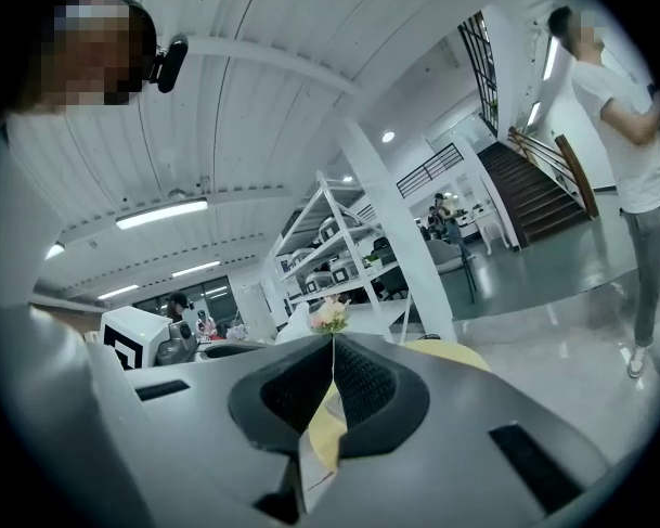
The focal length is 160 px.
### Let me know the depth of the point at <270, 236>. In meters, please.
Roughly 4.345m.

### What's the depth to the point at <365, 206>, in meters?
Somewhere near 6.542m.

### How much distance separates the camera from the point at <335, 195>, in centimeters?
150.3cm or so.

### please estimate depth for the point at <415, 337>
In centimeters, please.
Roughly 156.5cm.

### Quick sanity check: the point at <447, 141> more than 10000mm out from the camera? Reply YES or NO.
NO.

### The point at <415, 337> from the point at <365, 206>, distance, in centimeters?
About 595.8cm.

